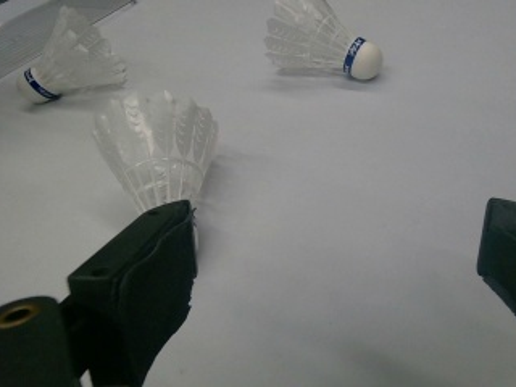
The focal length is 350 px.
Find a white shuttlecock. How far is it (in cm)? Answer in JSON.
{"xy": [155, 133], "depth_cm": 16.6}
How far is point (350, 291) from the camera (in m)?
0.150
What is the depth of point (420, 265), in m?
0.154
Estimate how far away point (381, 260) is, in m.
0.158
